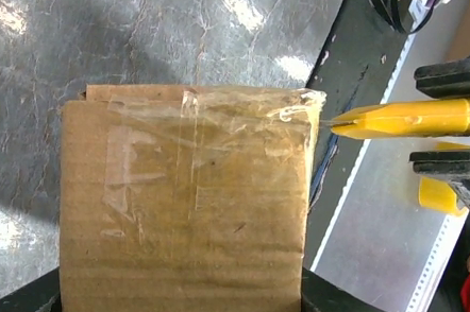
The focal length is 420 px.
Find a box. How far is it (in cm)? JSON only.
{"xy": [185, 179], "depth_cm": 8.2}
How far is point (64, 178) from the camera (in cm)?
8.4
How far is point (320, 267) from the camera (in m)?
0.43
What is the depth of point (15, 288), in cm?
22.0
